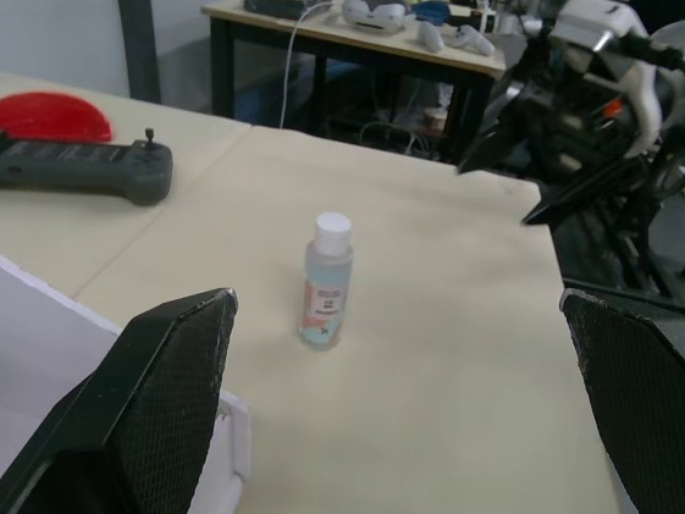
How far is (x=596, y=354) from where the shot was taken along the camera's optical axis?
0.087m

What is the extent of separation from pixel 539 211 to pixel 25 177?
0.442m

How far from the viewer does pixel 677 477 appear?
6.4cm

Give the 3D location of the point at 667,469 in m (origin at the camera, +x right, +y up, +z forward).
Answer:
(0.046, -0.030, 0.066)

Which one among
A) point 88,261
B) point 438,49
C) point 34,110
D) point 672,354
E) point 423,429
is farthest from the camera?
point 438,49

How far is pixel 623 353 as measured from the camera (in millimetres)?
79

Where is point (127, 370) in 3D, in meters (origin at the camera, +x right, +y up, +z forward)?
(-0.029, -0.015, 0.065)

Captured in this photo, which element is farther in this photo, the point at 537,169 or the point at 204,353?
the point at 537,169

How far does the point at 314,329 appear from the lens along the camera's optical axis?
13.45 inches

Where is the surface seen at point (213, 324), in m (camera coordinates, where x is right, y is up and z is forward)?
(-0.024, -0.012, 0.089)

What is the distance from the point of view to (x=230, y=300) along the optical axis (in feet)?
0.323

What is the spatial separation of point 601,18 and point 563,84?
0.043 metres

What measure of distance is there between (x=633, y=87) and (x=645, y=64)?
0.015 meters

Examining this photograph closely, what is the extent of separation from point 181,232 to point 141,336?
1.303ft

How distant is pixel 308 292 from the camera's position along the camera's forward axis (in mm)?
329

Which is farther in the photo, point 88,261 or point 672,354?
point 88,261

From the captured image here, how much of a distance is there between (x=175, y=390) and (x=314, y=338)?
0.278m

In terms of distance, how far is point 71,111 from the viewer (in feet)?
1.820

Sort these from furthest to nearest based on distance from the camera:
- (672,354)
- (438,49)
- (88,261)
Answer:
1. (438,49)
2. (88,261)
3. (672,354)

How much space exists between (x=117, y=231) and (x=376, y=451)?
0.302m

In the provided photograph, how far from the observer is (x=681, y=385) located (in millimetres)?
65

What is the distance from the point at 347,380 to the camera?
1.087 feet

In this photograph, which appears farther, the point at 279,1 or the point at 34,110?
the point at 279,1
